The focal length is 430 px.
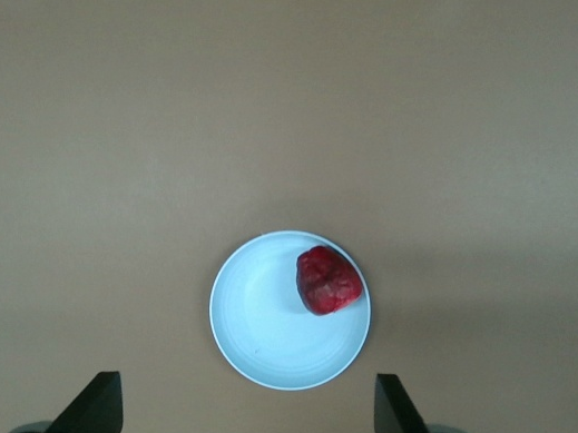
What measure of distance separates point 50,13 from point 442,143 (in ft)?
1.76

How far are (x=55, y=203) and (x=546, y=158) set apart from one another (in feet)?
2.09

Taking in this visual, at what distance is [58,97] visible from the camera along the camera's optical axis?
0.56m

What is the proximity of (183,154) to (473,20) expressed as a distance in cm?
40.6

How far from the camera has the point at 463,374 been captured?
55.5 cm

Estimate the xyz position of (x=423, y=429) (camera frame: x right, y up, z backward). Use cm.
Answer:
(3.6, -5.8, -11.5)

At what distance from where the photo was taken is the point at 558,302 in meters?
0.56

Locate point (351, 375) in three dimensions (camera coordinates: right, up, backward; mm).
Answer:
(81, -208, -556)

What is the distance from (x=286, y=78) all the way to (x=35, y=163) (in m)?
0.35

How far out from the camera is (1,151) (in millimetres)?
562

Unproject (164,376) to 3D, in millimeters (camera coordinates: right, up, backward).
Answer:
(-166, -213, -558)

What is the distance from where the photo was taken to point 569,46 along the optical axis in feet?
1.83

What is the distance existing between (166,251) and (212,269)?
65mm

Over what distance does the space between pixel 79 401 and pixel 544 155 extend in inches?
23.41

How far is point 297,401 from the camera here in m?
0.56

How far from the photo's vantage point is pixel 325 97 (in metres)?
0.56

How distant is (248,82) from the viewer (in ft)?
1.84

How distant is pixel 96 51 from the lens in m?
0.56
